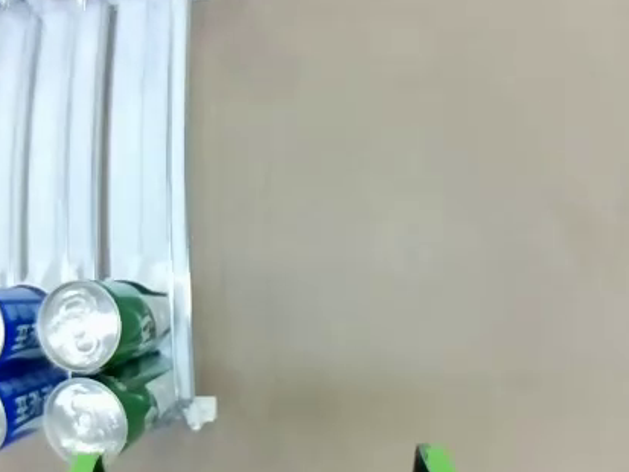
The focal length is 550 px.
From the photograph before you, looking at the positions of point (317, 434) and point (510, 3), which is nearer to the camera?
point (317, 434)

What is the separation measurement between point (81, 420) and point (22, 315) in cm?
8.2

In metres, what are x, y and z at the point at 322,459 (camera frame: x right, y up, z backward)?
(0.008, -0.174, -0.411)

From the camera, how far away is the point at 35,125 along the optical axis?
43.4cm

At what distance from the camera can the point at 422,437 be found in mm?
412

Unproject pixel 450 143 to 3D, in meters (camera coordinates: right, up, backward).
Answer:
(0.110, 0.075, -0.437)

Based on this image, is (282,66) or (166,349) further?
(282,66)

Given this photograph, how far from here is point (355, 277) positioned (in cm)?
42.6

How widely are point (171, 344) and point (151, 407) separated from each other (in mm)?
89

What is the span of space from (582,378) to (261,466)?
0.276 meters

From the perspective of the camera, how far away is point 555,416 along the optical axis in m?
0.413

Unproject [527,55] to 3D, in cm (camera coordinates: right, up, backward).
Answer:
(18.7, 16.0, -44.7)

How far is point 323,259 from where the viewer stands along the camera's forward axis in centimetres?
42.7

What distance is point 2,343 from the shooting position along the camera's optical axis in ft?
0.922

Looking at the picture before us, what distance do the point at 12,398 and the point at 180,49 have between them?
0.303 metres

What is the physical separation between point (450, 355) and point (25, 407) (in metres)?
0.311

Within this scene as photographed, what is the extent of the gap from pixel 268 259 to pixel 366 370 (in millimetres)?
115

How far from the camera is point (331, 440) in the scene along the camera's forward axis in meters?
0.413

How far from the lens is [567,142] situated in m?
0.438

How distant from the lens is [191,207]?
1.410ft
